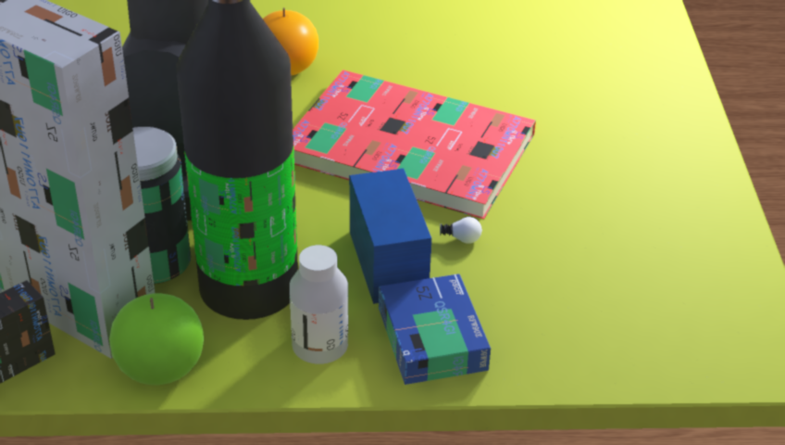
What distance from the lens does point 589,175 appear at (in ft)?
4.262

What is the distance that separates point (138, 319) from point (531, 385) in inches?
12.72

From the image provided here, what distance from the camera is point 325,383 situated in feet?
3.548

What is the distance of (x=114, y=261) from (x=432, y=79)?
1.621 feet

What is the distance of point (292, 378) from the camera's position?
1085mm

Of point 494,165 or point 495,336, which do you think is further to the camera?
point 494,165

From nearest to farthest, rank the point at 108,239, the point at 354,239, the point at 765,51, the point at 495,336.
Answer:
the point at 108,239, the point at 495,336, the point at 354,239, the point at 765,51

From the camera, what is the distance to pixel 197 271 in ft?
3.748

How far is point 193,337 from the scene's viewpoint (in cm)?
105.0

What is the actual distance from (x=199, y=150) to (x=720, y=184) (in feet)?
1.773

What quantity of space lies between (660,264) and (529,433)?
38.21 inches

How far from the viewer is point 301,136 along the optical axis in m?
1.307

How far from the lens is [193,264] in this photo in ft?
3.900

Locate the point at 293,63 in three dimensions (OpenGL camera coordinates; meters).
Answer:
(-0.104, 0.167, -1.388)

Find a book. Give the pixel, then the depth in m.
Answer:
(414,137), 1.310 m

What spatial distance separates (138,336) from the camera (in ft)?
3.389

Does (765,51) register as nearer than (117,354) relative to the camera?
No

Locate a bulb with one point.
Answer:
[463, 230]

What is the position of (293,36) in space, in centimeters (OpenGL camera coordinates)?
(-10.3, 19.4, -137.8)
